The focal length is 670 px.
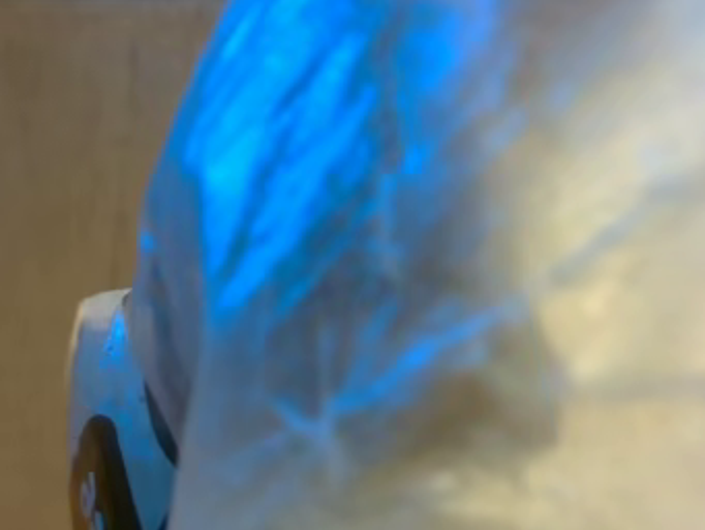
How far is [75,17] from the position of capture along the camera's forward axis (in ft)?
0.666

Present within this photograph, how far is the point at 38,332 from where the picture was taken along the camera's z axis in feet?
0.824

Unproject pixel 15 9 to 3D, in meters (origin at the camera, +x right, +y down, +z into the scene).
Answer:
(-0.106, -0.081, 0.200)

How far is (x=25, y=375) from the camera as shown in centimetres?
26.0

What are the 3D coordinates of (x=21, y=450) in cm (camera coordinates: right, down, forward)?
(-14.6, 8.2, 27.7)

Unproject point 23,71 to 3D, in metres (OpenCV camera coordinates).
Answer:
(-0.108, -0.064, 0.209)

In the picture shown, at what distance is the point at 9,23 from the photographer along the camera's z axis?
0.662 feet

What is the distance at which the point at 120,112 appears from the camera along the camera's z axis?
218 mm

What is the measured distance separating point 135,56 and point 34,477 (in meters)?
0.194

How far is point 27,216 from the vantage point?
0.231 meters

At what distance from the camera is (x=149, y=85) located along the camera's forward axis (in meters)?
0.215

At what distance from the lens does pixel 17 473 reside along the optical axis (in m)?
0.284

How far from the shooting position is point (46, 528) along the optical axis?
30.1 cm
